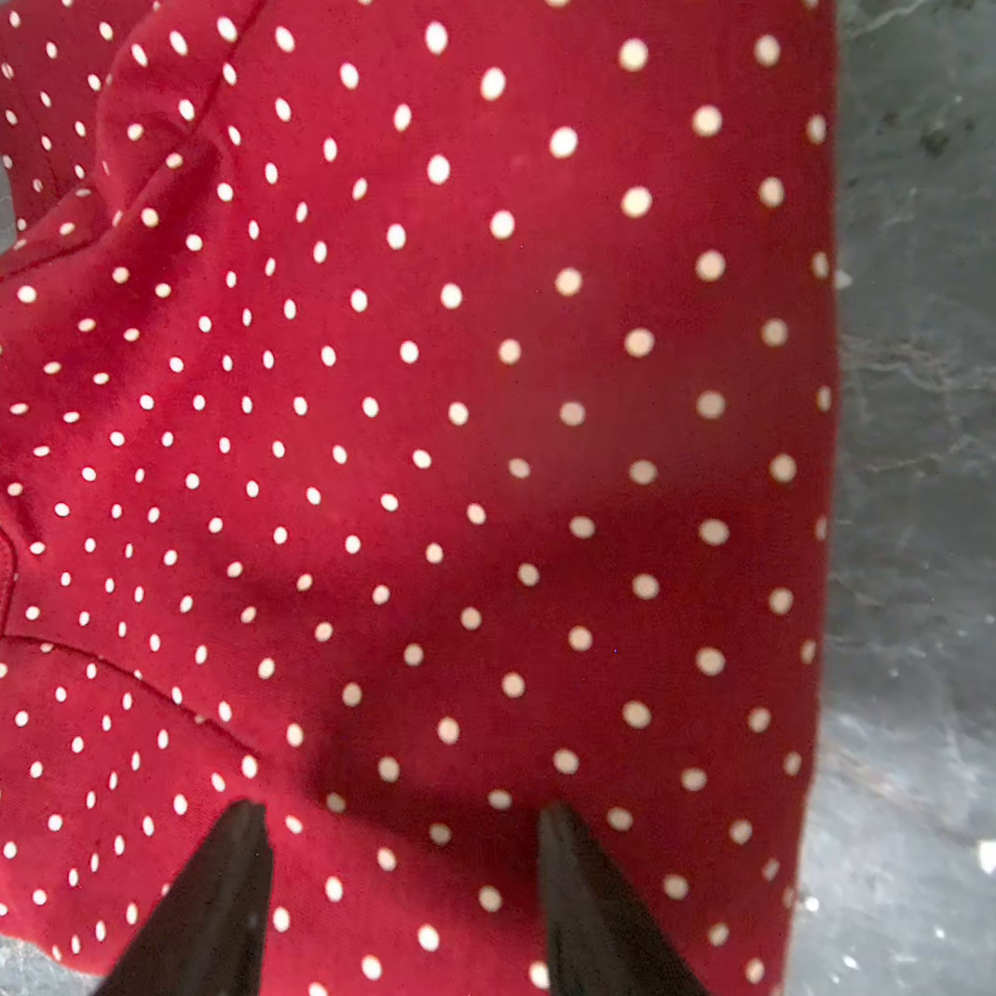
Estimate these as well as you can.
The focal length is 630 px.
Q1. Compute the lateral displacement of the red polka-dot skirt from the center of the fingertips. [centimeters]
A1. left: 0.7

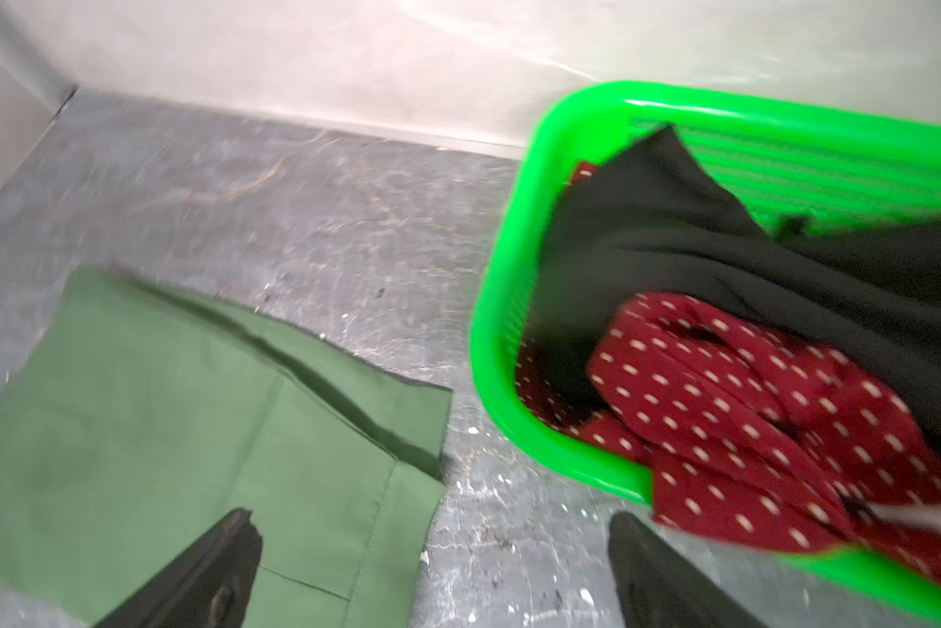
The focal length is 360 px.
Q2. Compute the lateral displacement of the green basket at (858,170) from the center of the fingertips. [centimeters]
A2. right: 28.6

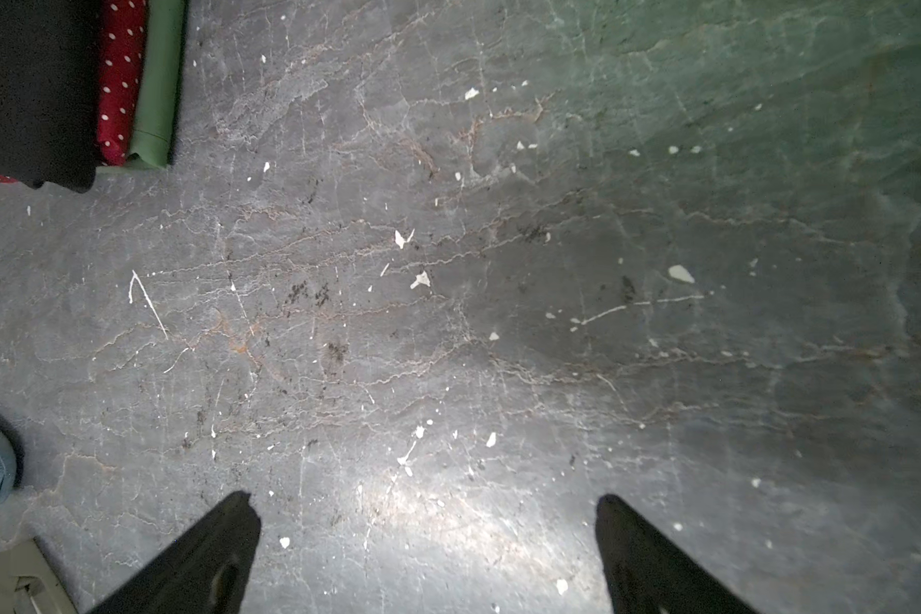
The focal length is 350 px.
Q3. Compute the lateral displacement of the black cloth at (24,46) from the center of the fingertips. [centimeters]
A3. left: 24.4

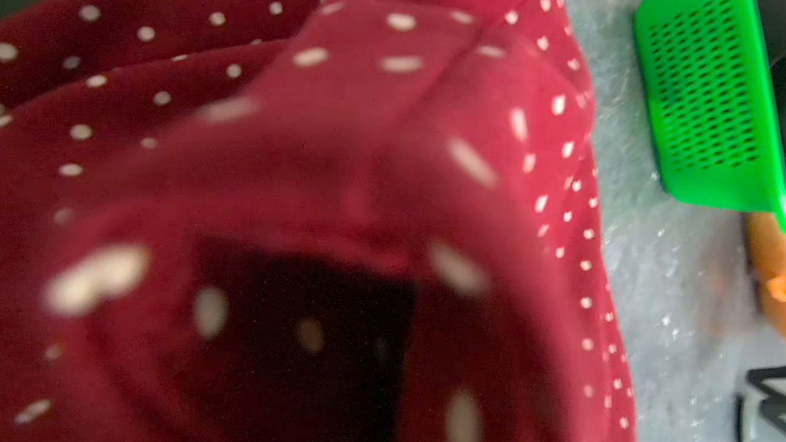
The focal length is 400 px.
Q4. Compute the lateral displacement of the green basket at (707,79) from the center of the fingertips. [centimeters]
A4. right: 23.5

